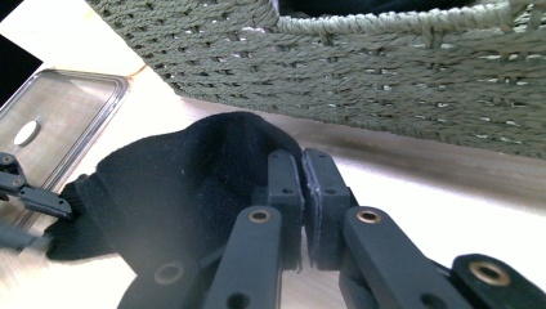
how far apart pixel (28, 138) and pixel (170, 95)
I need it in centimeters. About 22.4 cm
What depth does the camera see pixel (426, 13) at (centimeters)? About 9.2 cm
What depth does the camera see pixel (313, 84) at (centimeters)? About 15.0 cm
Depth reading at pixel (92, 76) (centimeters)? About 36.6 cm
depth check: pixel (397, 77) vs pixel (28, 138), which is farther Pixel (28, 138)
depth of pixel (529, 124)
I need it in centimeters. About 10.7 cm
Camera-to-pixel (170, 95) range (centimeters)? About 26.8 cm
